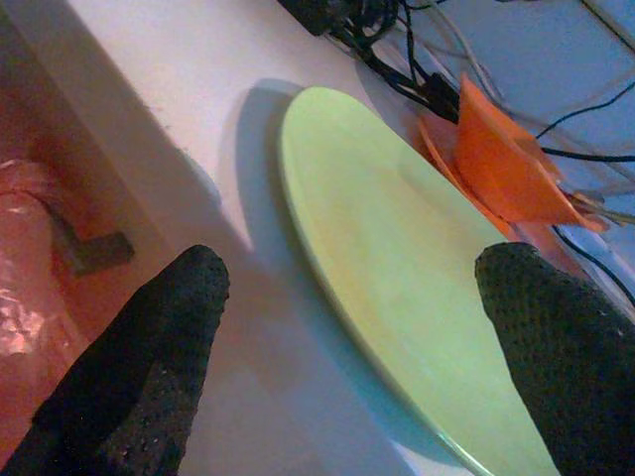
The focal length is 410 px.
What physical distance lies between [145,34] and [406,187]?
17.6 centimetres

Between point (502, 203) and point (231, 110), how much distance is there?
253 millimetres

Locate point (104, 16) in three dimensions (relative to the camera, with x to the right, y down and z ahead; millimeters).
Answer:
(-99, -105, 185)

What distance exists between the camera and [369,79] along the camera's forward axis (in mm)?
391

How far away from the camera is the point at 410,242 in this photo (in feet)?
0.741

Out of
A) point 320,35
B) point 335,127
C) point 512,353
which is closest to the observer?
point 512,353

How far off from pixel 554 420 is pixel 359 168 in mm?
183

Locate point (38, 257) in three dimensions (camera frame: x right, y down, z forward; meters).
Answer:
(-0.132, 0.008, 0.189)

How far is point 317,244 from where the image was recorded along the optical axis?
0.151 metres

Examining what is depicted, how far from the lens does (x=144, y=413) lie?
0.060 meters

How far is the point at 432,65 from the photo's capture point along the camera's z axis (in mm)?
555

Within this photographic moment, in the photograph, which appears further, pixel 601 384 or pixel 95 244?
pixel 95 244

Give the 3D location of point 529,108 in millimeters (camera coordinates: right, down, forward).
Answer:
(281, -176, 526)

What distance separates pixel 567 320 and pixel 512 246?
27 mm

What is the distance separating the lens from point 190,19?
22.9 cm

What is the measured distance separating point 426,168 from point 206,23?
6.76 inches

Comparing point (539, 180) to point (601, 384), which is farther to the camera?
point (539, 180)

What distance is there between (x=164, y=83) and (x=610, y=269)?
585 millimetres

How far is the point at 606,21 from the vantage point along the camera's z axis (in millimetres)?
456

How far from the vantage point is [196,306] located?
0.269 feet

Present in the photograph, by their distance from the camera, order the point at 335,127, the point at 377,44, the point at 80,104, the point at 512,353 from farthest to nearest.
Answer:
the point at 377,44, the point at 335,127, the point at 80,104, the point at 512,353

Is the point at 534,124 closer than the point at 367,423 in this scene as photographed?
No

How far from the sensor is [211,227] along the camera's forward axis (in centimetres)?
15.4
